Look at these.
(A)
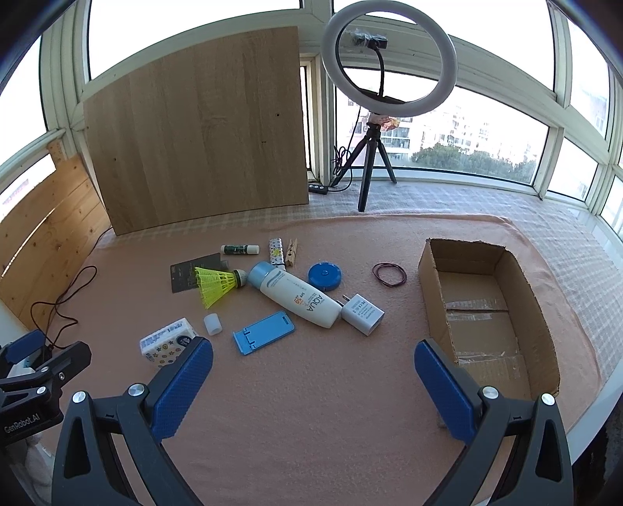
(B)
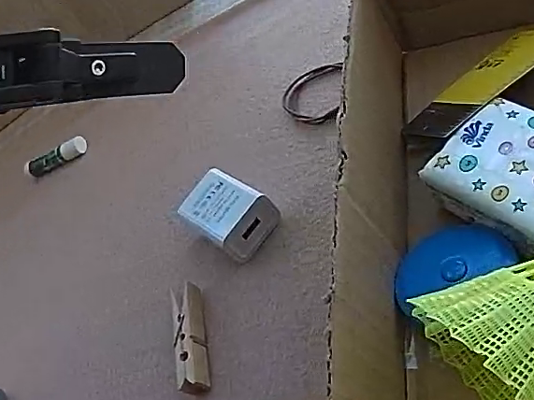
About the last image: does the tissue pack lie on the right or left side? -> Right.
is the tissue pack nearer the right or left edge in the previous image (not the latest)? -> Left.
